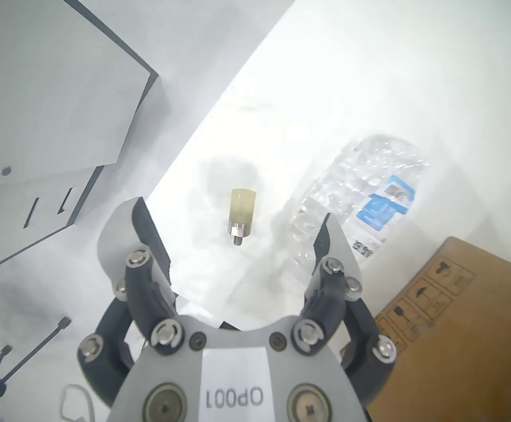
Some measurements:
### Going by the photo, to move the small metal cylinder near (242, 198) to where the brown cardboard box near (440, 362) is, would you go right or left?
right

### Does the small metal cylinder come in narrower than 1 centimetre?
Nope

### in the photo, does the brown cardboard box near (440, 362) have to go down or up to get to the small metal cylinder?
up

